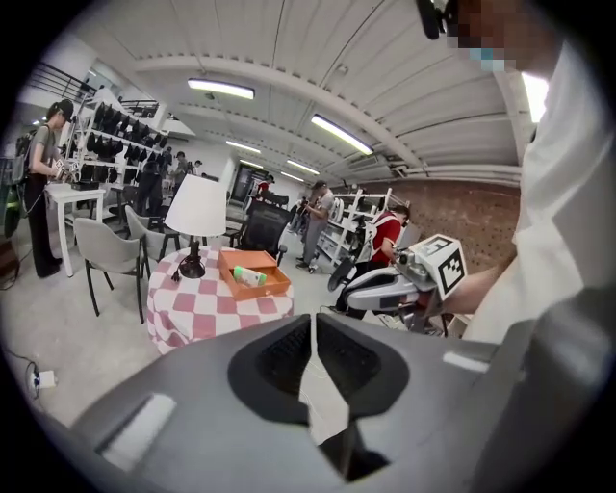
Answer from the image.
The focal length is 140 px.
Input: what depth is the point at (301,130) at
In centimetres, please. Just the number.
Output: 302.8
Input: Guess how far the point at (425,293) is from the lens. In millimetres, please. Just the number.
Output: 173
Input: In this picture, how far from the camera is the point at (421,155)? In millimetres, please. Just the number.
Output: 2159
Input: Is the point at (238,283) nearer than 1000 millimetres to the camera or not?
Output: Yes.
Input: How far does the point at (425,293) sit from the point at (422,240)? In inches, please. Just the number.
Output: 110.3
